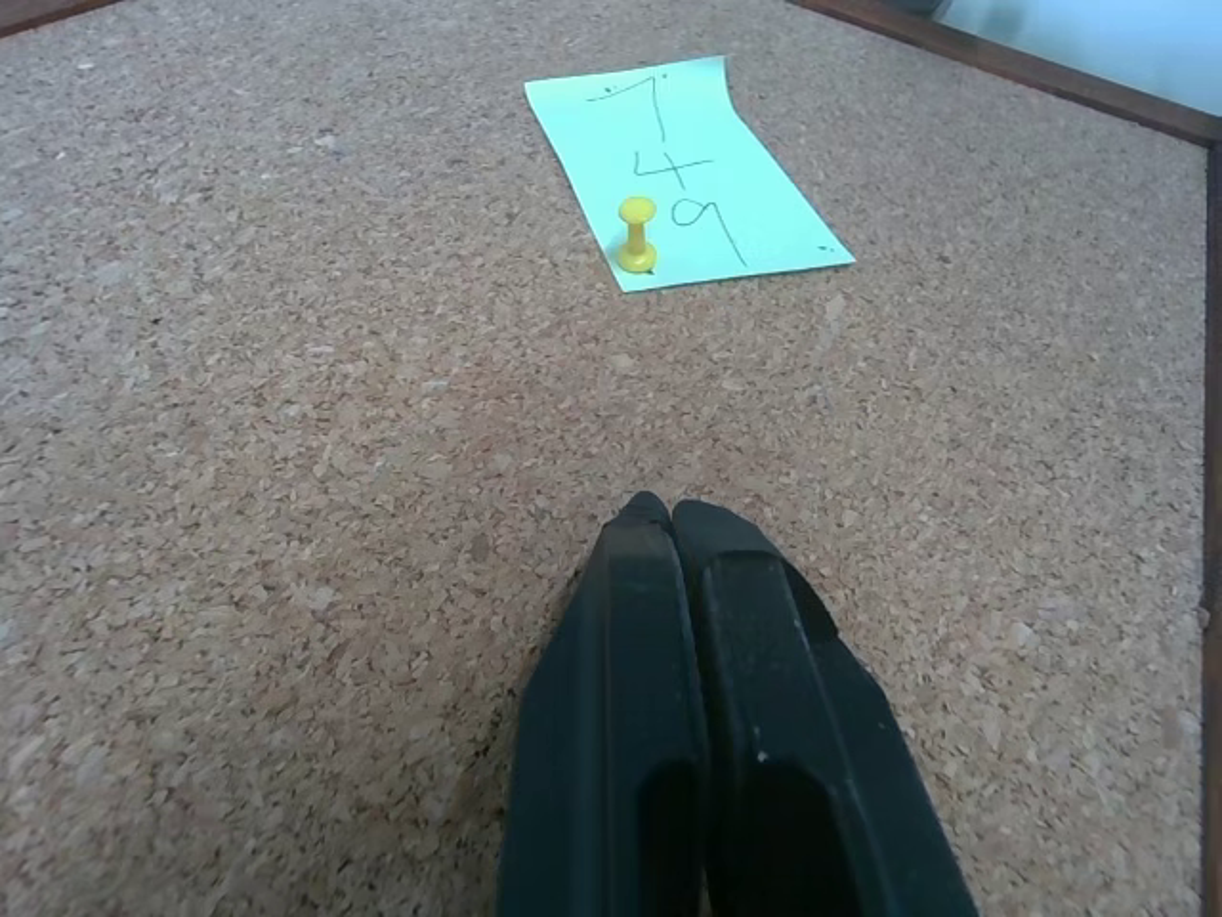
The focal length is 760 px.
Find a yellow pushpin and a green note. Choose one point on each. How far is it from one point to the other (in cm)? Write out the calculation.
Yellow pushpin: pixel (638, 256), depth ≈ 14.4 cm
Green note: pixel (659, 134), depth ≈ 17.7 cm
Difference in the image plane ≈ 3.9 cm
Depth difference = 17.7 − 14.4 = 3.3 cm
Straight-line distance = √(difference in the image plane² + depth difference²) = √(3.9² + 3.3²) = 5.1 cm
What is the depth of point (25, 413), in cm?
10.6
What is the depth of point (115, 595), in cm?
9.2
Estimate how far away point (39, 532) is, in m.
0.10
